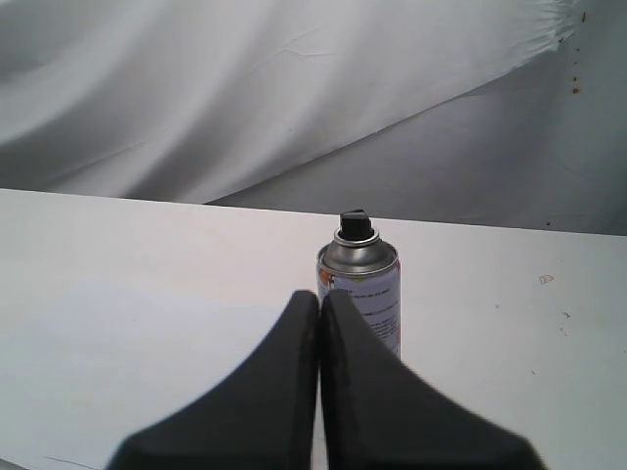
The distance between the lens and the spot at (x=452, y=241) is 64.2 cm.
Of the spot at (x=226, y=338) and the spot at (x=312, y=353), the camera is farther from the spot at (x=226, y=338).
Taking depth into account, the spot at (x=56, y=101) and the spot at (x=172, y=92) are 28.0 cm apart.
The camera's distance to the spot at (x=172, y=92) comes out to 99.4 cm.
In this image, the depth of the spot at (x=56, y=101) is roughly 106.2 cm.
